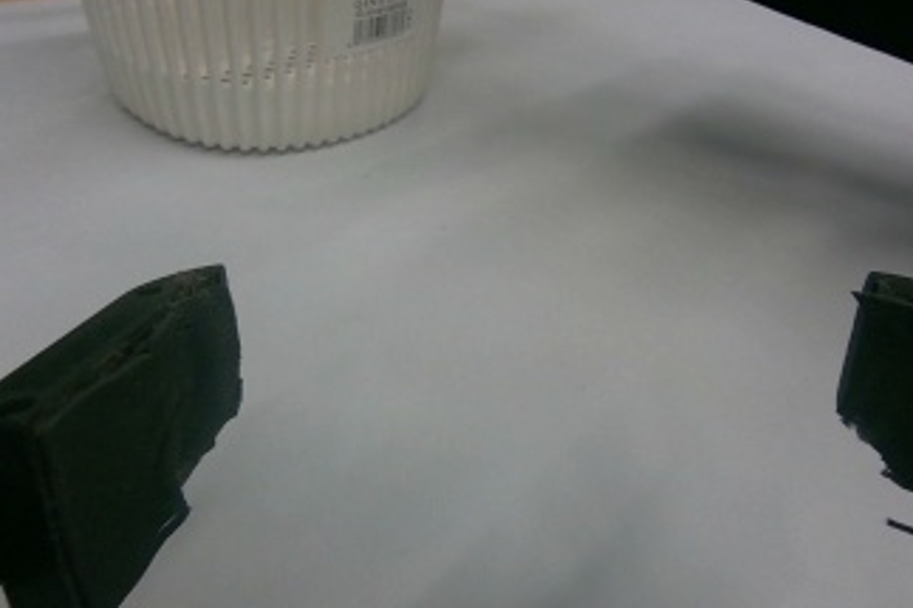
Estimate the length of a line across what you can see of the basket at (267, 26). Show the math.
Physical size ≈ 13.6 cm
Edges: (94, 39), (433, 39)
Apparent size = 433 − 94 = 339 px
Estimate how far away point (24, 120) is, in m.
0.24
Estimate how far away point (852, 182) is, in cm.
33.0
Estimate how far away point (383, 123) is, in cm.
28.4
